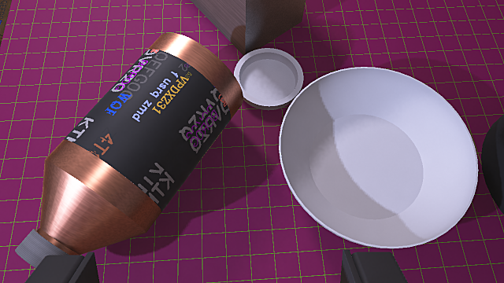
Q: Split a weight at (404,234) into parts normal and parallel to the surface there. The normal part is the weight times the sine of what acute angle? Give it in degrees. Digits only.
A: 45
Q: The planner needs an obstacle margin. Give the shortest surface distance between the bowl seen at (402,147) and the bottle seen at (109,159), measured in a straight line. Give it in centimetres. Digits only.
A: 2.9
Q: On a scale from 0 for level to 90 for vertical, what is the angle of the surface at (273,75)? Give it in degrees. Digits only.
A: 0
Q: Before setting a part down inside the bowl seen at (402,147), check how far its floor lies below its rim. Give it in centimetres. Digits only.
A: 2.6
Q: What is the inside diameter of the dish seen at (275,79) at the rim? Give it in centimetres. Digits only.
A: 4.3
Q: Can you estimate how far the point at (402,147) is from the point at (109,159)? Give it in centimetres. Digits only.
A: 19.0
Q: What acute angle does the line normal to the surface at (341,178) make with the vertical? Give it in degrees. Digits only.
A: 0
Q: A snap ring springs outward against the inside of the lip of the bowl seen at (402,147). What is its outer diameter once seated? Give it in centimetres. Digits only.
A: 12.0
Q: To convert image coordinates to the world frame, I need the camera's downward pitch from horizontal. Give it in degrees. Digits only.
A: 65
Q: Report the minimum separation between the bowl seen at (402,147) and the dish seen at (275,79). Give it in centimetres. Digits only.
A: 1.5
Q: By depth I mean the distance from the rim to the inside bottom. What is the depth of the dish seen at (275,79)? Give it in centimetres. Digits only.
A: 0.7
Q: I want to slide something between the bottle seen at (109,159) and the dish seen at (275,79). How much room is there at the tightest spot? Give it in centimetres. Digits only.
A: 1.4
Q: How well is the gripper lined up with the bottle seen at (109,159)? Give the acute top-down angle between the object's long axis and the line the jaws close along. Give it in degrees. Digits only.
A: 57
